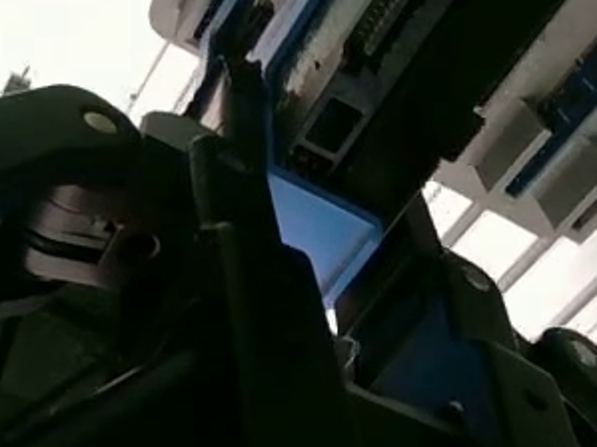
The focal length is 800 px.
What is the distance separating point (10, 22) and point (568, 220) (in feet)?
0.779

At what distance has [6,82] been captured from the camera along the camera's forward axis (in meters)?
0.315

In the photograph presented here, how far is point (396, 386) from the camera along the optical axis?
0.392ft

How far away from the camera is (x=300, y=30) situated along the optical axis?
138 mm

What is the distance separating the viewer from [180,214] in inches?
4.41

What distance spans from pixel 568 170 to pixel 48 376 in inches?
49.78

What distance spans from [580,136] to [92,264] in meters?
0.275

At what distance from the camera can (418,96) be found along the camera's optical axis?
0.375 ft

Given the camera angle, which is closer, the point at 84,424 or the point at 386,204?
the point at 84,424

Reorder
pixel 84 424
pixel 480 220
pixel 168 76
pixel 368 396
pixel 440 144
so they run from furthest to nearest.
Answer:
pixel 480 220
pixel 168 76
pixel 440 144
pixel 368 396
pixel 84 424

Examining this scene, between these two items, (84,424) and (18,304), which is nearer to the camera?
(84,424)

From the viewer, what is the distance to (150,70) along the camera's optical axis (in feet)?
1.039

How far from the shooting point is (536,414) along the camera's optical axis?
94 mm

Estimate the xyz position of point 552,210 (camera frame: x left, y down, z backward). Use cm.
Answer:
(-10.6, -0.6, -33.9)

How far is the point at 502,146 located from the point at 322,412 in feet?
0.868

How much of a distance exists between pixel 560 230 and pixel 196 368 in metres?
0.276

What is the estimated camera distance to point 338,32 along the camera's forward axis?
4.74 inches

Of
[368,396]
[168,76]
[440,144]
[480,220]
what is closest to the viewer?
[368,396]

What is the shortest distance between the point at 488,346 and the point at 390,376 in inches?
0.85

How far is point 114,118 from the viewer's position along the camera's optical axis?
0.111 m

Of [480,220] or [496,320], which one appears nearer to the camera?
[496,320]

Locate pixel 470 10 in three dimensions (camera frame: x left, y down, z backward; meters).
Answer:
(-0.023, -0.029, -0.108)

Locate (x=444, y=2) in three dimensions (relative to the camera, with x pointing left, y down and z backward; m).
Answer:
(-0.020, -0.030, -0.109)
